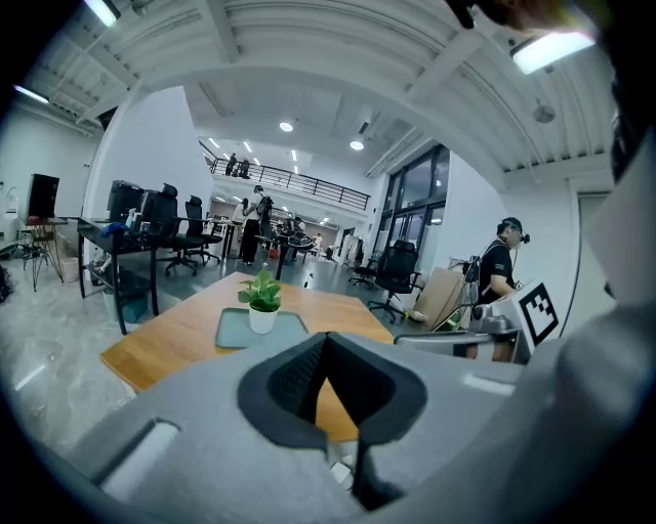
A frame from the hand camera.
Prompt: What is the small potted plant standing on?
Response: A grey-green tray

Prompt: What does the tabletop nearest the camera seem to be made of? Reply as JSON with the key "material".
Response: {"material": "wood"}

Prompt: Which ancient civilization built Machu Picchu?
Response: Machu Picchu was built by the Inca civilization.

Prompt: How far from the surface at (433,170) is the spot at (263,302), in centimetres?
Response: 529 centimeters.

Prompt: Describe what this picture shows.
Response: A wide fisheye view from a gripper shows a bright, open workspace with a potted plant on a table, black office chairs and several people in the background.

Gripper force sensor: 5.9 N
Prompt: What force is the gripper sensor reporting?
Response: The gripper force sensor reports 5.9 N.

